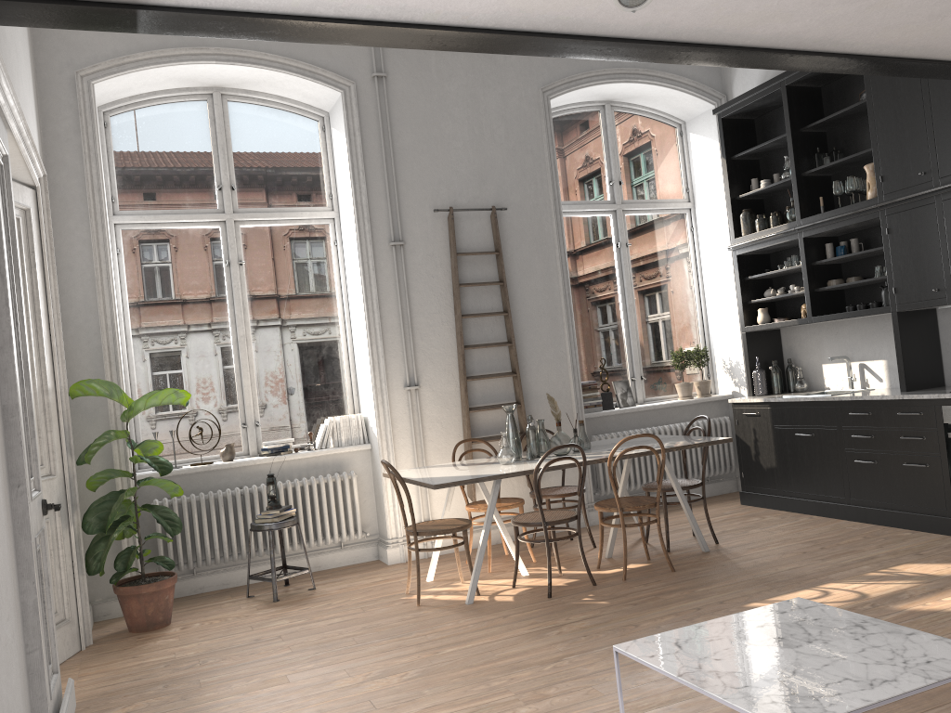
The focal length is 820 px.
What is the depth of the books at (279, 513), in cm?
593.2
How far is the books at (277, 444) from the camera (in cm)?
648.3
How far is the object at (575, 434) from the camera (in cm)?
588.7
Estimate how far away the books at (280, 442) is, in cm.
651.0
